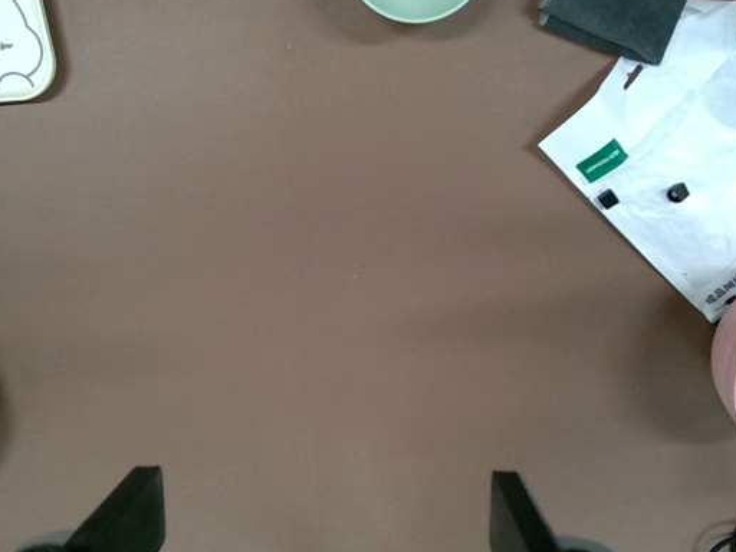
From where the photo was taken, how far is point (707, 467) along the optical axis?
61.5 cm

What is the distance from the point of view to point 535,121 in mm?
503

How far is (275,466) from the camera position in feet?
1.954

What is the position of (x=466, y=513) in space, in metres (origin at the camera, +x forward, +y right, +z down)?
(0.621, 0.111, 0.268)

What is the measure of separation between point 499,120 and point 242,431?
1.321 ft

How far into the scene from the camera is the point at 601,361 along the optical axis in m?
0.573

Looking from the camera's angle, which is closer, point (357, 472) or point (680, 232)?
point (680, 232)

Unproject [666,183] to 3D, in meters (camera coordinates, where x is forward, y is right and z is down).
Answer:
(0.517, 0.279, -0.087)

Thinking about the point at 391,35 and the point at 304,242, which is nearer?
the point at 391,35

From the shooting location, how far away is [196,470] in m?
0.594

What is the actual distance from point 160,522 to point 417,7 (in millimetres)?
427

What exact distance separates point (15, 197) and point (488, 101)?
17.25 inches

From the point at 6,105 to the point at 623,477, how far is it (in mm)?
720

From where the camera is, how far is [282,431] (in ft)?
1.916

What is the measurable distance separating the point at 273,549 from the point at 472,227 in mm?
424

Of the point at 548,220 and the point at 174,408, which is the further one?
the point at 174,408

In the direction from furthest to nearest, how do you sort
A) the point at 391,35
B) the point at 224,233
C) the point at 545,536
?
1. the point at 224,233
2. the point at 391,35
3. the point at 545,536

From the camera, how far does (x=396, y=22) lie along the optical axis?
0.476m

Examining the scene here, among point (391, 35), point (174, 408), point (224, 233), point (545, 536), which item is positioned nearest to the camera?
point (545, 536)

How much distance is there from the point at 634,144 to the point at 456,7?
207 mm

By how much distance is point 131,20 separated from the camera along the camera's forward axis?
0.468 m

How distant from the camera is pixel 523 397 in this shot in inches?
22.91

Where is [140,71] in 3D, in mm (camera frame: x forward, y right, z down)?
(480, -197, -177)
